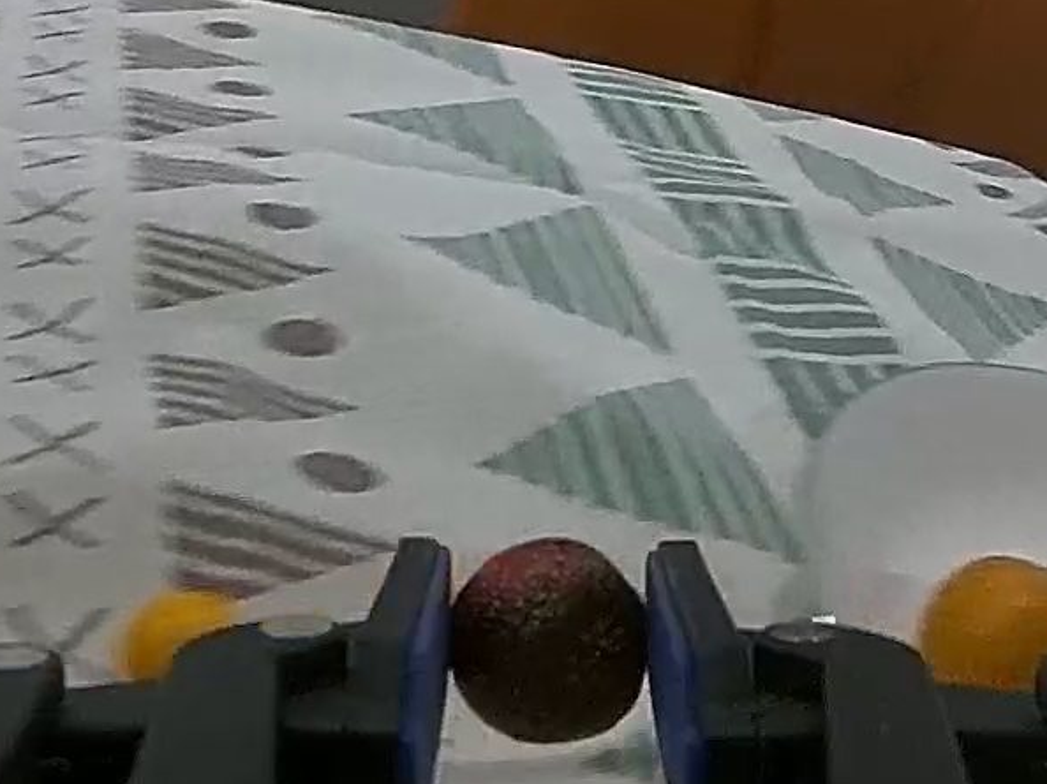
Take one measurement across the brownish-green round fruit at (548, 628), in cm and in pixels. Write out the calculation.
Real span ≈ 2.2 cm
Edges: (548, 539), (548, 742)
Span in the image = 742 − 539 = 203 px
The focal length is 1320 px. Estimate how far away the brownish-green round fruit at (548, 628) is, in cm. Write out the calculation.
Depth = focal length × real span ÷ span in the image = 1320 × 2.2 ÷ 203 = 14.3 cm
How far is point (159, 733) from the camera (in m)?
0.083
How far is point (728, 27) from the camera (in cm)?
81.0
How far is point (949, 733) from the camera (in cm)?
8.5
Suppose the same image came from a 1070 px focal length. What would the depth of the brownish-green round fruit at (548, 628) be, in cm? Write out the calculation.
Depth = focal length × real span ÷ span in the image = 1070 × 2.2 ÷ 203 = 11.6 cm
